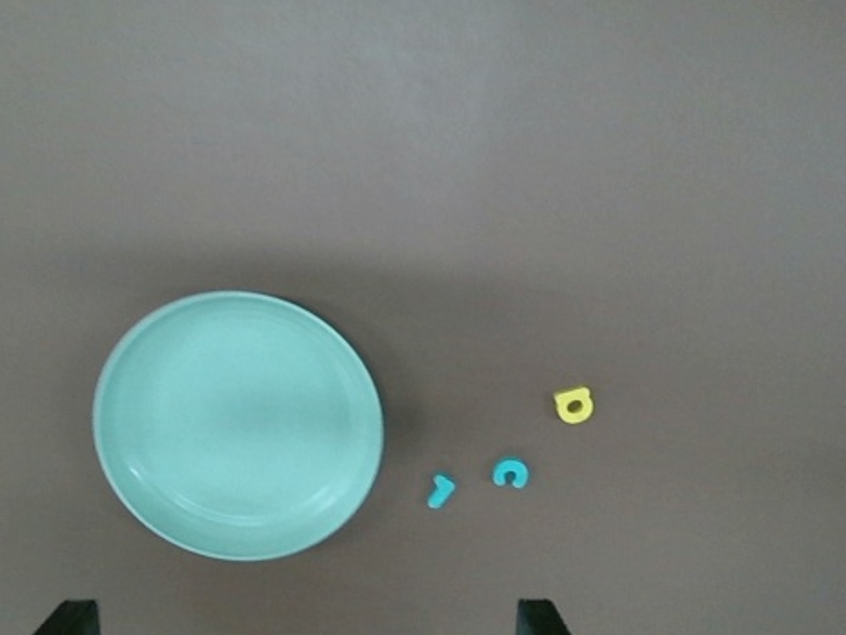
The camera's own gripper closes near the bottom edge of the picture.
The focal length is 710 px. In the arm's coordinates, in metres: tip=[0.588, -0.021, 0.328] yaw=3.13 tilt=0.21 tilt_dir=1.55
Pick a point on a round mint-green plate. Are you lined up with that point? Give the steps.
Round mint-green plate: at (237, 412)
Where the gripper would land: (340, 294)
Error right in the image ≈ -0.076 m
Error up in the image ≈ -0.083 m
Image right, in the arm's axes = (cos(yaw), sin(yaw)) = (cos(3.13), sin(3.13)) = (-1.000, 0.012)
Image up, in the arm's axes = (-sin(yaw), cos(yaw)) = (-0.012, -1.000)
Move = error right · image right + error up · image up = -0.076 · (-1.000, 0.012) + (-0.083) · (-0.012, -1.000) = (0.077, 0.082) m
Target = tip + move = (0.588, -0.021) + (0.077, 0.082) = (0.665, 0.061) m
Distance to move = √(0.077² + 0.082²) = 0.112 m
Lined up (within 0.02 m)? 0.112 ≥ 0.02, so no
